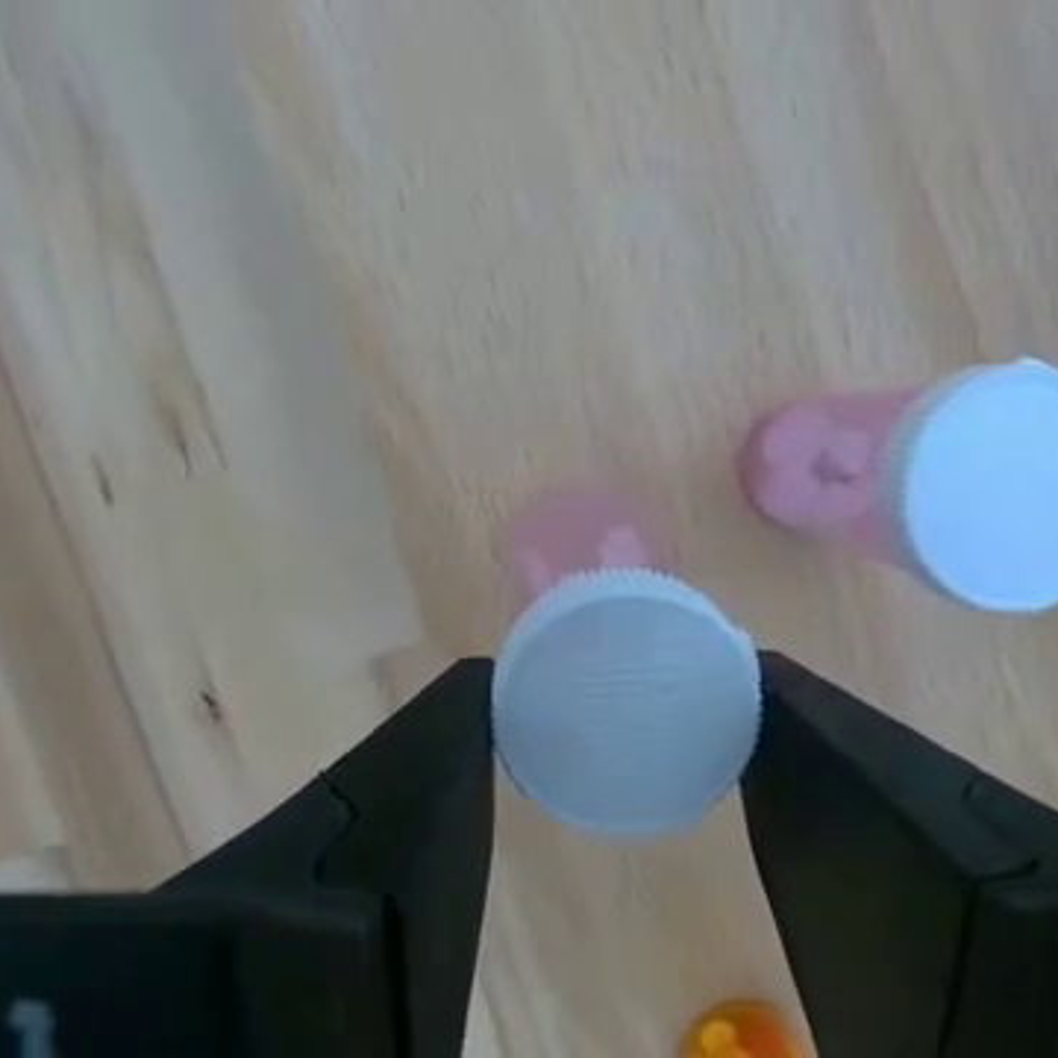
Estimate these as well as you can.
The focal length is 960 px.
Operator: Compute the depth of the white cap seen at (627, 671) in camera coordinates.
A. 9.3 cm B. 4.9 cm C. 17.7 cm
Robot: A. 9.3 cm
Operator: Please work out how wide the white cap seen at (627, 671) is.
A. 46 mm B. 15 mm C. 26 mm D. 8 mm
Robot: C. 26 mm
